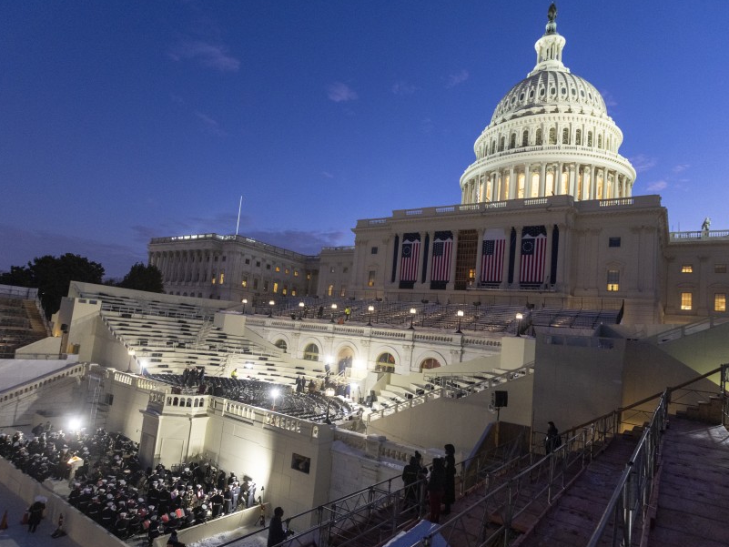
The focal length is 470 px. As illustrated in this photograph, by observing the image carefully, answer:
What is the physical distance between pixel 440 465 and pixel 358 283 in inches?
1890

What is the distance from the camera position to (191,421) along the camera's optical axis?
72.7 ft

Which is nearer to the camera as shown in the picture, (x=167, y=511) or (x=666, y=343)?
(x=167, y=511)

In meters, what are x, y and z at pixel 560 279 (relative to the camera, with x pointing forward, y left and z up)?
(44.92, -19.14, -0.61)

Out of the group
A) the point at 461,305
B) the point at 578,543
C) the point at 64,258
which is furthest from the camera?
the point at 64,258

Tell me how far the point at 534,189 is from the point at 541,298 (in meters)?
26.6

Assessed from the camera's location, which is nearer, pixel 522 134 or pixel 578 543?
pixel 578 543

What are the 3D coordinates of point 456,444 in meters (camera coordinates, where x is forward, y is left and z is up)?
(20.36, -4.02, -7.41)

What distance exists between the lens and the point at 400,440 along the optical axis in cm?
2170

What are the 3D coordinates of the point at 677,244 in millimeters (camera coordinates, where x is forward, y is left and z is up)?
(49276, -34101, 3170)

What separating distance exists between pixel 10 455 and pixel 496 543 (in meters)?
22.5

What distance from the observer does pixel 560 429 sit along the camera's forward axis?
19.7 metres

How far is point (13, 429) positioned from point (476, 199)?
6126cm

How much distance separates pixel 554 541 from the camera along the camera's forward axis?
294 inches

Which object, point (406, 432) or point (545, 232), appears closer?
point (406, 432)

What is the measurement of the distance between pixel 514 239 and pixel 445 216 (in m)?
8.26

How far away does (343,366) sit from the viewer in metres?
35.4

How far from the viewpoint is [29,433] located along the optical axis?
2794cm

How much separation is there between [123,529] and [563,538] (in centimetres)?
1436

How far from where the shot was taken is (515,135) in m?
72.2

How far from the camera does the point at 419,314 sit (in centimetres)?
3973

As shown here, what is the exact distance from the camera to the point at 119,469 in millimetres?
20757

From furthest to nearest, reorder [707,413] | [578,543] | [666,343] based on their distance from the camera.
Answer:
[666,343] → [707,413] → [578,543]
